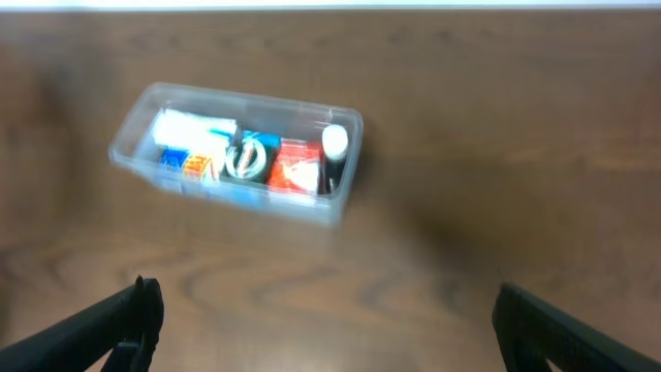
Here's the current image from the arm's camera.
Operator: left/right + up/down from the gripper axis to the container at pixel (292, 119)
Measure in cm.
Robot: left: 5.1 cm, down: 4.0 cm
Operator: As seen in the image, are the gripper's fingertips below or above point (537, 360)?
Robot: above
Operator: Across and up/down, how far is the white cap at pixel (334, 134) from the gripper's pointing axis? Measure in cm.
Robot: right: 0.6 cm, down: 3.8 cm
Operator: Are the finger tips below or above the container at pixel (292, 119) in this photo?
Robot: below
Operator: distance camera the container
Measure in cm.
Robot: 46.9 cm
